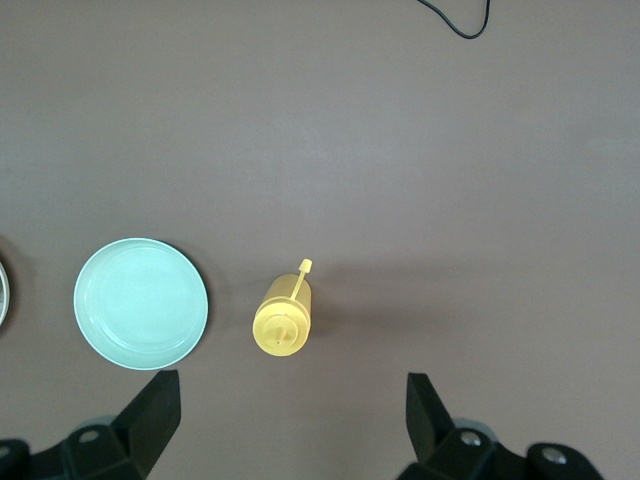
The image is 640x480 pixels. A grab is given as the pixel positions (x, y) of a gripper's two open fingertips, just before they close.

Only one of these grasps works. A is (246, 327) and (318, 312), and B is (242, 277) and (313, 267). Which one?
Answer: A

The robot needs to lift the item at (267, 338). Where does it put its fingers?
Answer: [[246, 318], [318, 310]]

